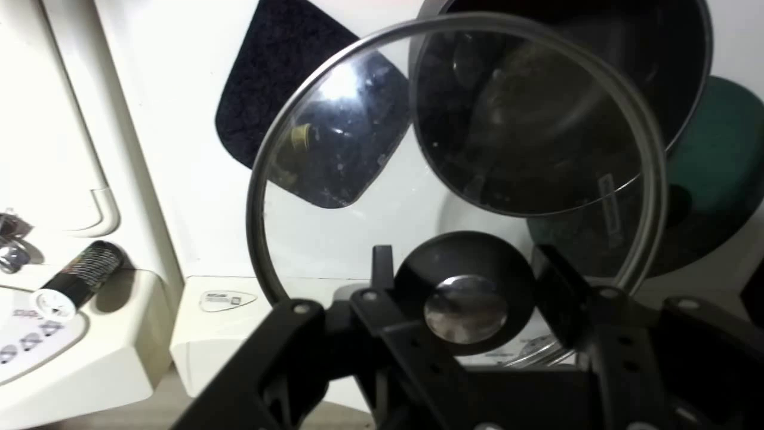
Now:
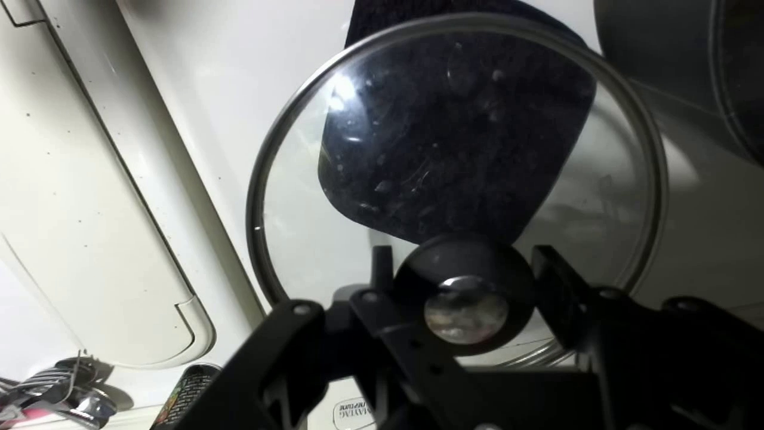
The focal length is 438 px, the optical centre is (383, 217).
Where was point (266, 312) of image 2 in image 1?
[163, 211]
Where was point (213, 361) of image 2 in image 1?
[118, 241]
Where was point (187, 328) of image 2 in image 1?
[98, 210]
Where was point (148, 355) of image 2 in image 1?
[63, 223]
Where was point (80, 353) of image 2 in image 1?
[7, 210]
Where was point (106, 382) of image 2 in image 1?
[25, 238]
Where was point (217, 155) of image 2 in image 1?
[141, 86]
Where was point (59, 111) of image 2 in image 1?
[23, 26]
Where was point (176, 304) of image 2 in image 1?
[92, 190]
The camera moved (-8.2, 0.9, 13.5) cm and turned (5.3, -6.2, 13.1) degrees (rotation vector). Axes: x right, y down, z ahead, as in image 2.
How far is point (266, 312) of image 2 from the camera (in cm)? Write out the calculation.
Same point in image 1: (163, 211)
Lens distortion: small
Corrected for the turn = (163, 211) rotated by (-5.3, 6.2, -13.1) degrees = (226, 294)
Parallax in x = 226 − 266 = -40 px
Pixels from centre = 226 − 383 = -157 px
Depth = (focal length × move right − pixels from centre × move ahead) / parallax = (438 × (-8.2) − (-157) × 13.5) / (-40) = (-3591.6 − (-2119.5)) / (-40) = -1472.1 / (-40) = 36.8 cm
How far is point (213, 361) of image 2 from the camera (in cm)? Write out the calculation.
Same point in image 1: (118, 241)
Lens distortion: small
Corrected for the turn = (118, 241) rotated by (-5.3, 6.2, -13.1) degrees = (191, 331)
Parallax in y = 331 − 361 = -30 px
Pixels from centre = 331 − 217 = 114 px
Depth = (focal length × move down − pixels from centre × move ahead) / parallax = (438 × 0.9 − 114 × 13.5) / (-30) = (394.2 − 1539) / (-30) = -1144.8 / (-30) = 38.2 cm
